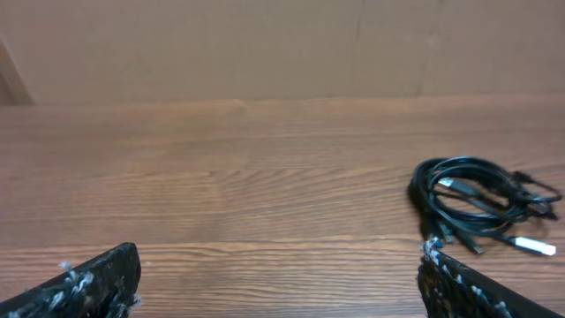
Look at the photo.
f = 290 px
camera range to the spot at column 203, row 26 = 53 centimeters.
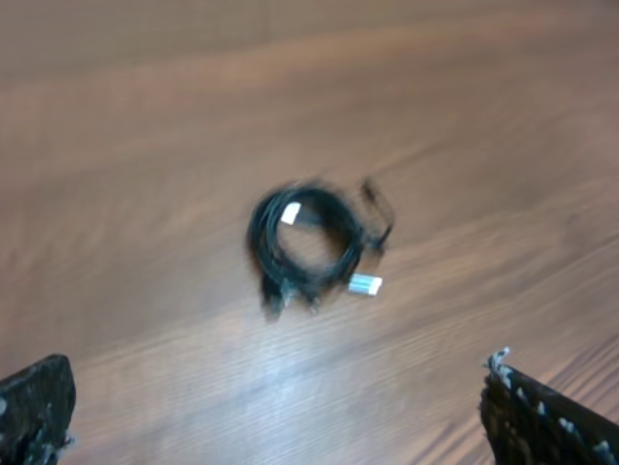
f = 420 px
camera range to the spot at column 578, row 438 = 7 centimeters.
